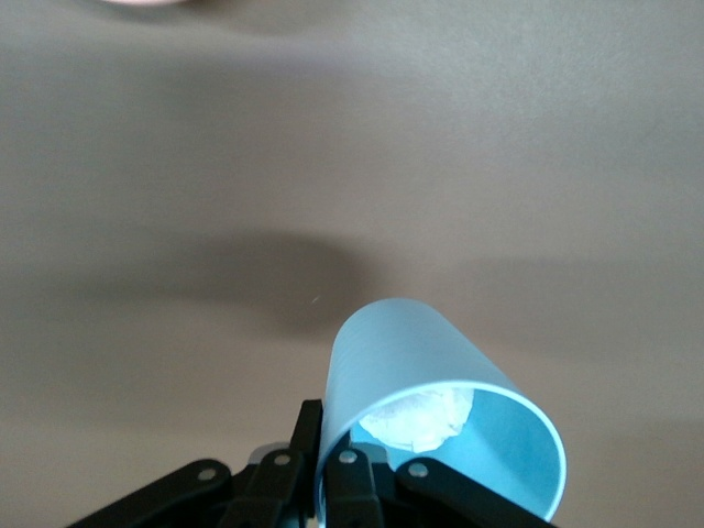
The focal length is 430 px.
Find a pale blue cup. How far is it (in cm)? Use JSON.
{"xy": [397, 349], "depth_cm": 14.4}
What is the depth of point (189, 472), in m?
0.11
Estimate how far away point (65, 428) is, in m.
0.32
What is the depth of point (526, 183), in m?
0.24
